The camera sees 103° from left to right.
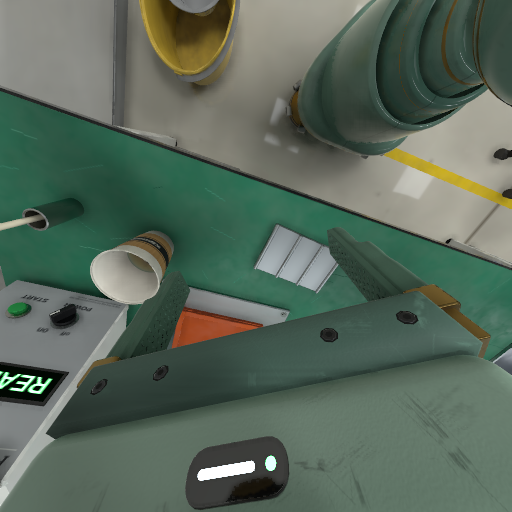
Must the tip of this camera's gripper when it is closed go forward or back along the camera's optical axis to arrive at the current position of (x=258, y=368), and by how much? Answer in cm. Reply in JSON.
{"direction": "back", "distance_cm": 9.9}

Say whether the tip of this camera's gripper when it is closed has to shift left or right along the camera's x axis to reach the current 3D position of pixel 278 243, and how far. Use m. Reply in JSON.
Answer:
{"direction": "right", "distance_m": 0.043}

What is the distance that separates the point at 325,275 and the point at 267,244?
0.142 m

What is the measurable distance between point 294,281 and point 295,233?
0.106 m

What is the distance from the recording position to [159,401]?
5.3 centimetres

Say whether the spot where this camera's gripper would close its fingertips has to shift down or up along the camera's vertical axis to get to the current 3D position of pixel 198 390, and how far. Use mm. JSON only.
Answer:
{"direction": "down", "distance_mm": 30}

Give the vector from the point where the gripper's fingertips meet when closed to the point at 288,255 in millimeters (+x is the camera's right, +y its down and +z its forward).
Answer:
(63, -5, 234)

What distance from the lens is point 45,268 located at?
39.5 cm

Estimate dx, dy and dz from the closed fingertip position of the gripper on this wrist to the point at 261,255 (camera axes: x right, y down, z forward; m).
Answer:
(0.012, -0.005, 0.231)

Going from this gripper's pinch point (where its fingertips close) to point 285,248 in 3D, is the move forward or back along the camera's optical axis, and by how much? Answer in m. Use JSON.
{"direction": "forward", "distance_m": 0.232}

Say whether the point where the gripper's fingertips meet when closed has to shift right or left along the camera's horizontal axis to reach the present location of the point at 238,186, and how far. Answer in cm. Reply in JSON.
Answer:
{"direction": "left", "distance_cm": 2.8}

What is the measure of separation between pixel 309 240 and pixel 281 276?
0.092 m

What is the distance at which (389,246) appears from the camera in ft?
1.312

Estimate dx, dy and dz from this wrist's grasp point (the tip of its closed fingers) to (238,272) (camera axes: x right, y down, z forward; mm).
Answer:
(-34, 29, 262)

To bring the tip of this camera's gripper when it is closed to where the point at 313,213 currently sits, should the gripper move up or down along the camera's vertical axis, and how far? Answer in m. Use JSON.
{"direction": "up", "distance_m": 0.081}

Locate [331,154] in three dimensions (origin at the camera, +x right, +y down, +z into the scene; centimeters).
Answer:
(38.8, -52.2, 104.6)

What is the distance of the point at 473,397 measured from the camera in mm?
36

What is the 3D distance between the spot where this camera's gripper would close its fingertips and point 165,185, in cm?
26.2

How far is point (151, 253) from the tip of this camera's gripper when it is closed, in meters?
0.205

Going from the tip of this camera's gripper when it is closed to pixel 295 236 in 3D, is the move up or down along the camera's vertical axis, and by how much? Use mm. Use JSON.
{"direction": "up", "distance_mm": 40}
